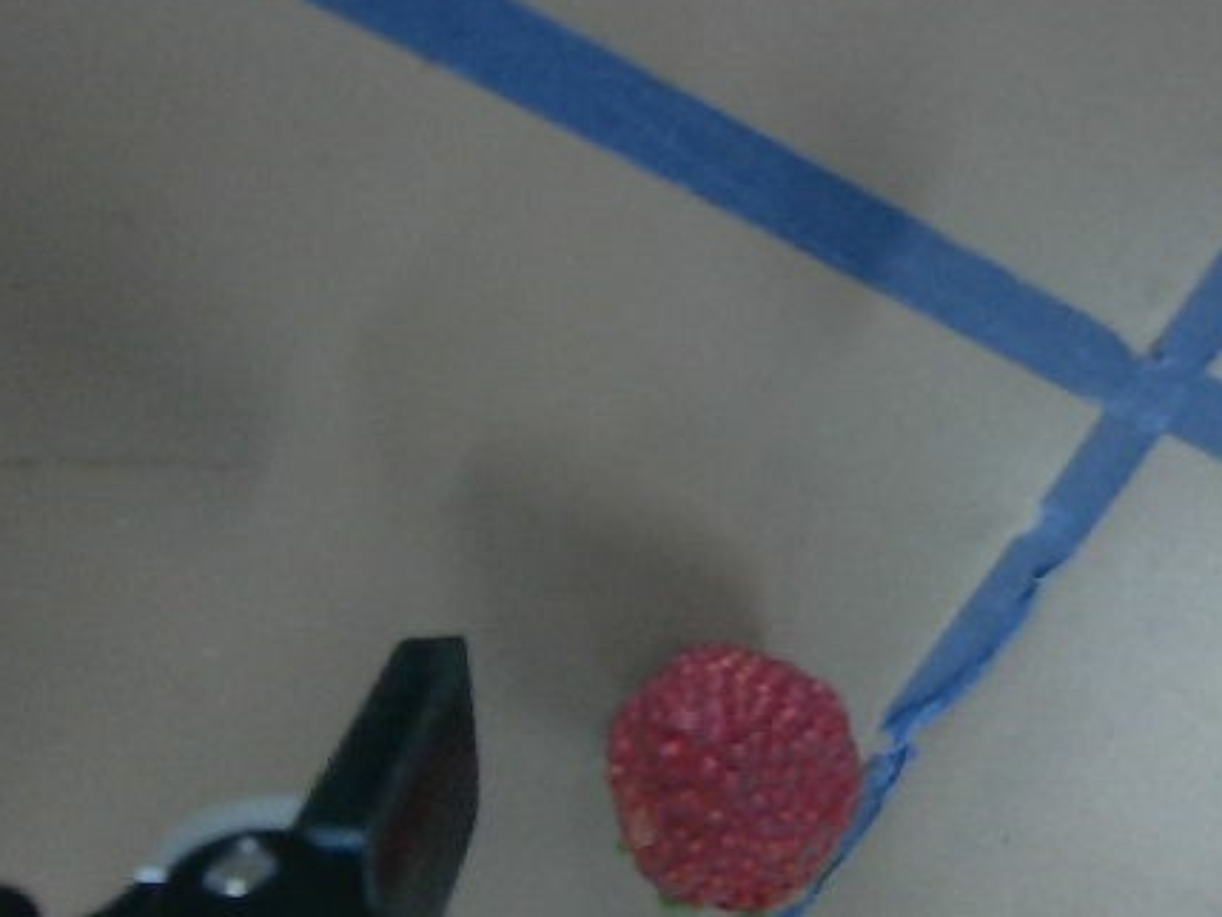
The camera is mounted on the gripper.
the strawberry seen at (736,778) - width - 3.0 cm
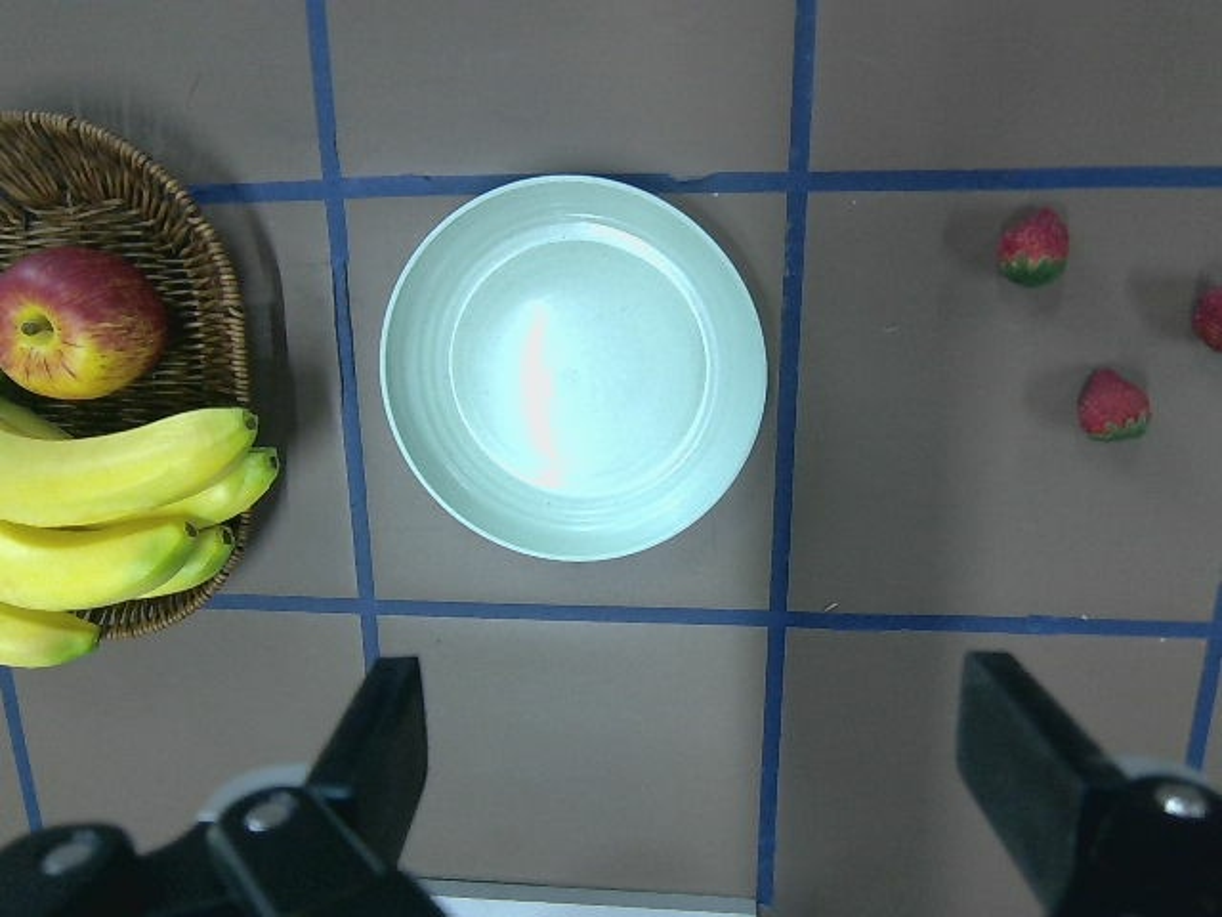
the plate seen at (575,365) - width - 19.8 cm
